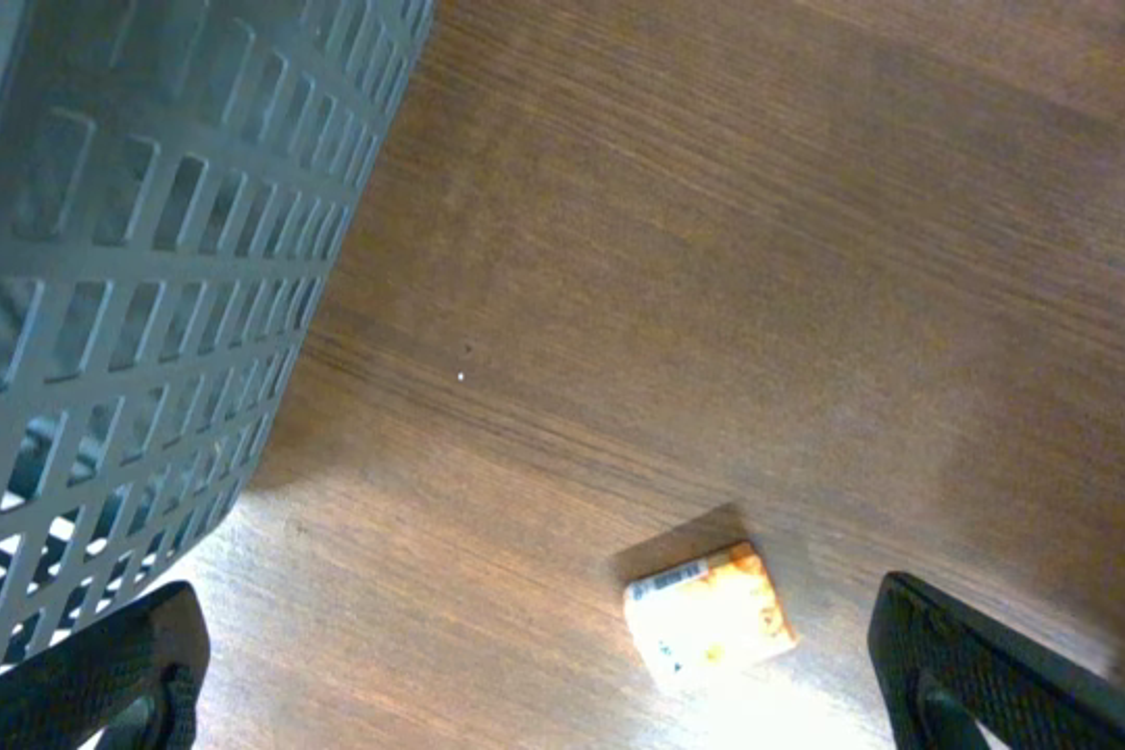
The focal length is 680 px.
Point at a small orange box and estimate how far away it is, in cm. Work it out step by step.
Position in the image: (711, 613)
Opposite edges: (636, 651), (774, 592)
Apparent size = √((774 - 636)² + (651 - 592)²) = 150 px
Real size ≈ 8.0 cm
Depth = focal length · real size / apparent size = 680 · 8.0 / 150 = 36.3 cm
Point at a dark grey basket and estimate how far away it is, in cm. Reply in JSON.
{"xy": [84, 313], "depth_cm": 16.4}
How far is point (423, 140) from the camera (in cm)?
36.2
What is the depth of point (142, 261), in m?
0.18
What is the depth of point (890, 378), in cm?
35.4
